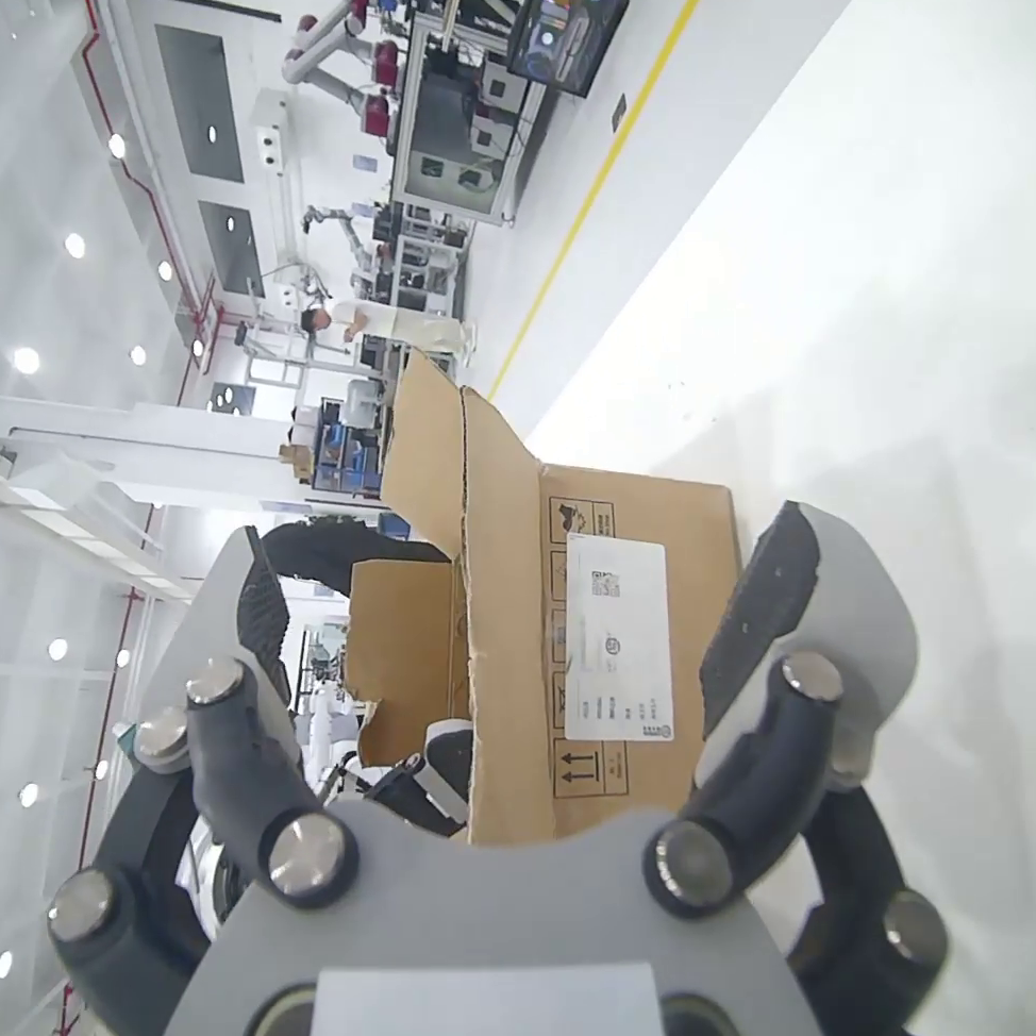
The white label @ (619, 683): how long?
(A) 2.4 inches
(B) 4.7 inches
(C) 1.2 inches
B
